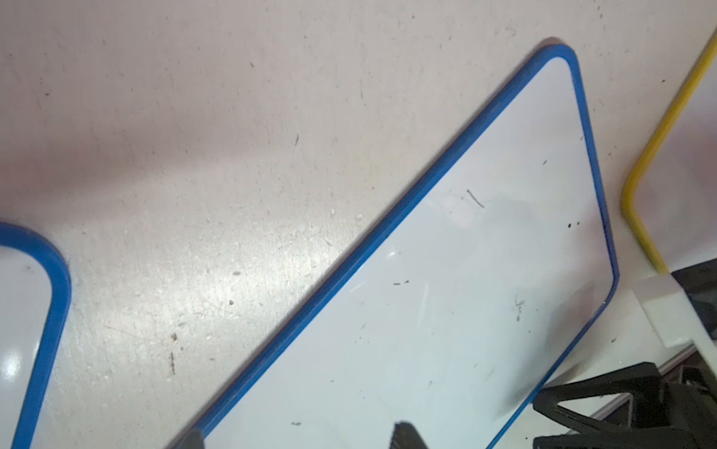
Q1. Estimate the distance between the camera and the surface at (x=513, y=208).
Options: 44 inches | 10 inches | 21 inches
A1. 10 inches

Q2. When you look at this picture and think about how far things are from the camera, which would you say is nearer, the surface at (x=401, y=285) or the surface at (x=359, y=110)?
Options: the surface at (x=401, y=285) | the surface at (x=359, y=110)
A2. the surface at (x=359, y=110)

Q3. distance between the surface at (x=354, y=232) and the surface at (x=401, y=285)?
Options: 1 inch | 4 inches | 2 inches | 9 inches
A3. 2 inches

